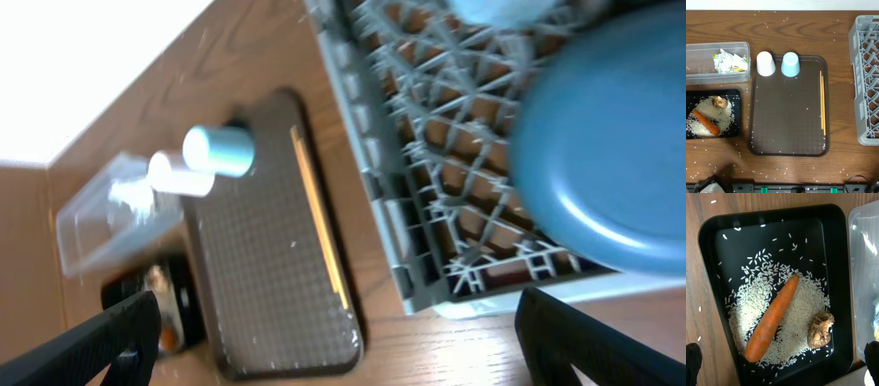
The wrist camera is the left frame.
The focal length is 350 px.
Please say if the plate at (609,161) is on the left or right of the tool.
right
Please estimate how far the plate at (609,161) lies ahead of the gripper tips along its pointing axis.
around 151 millimeters
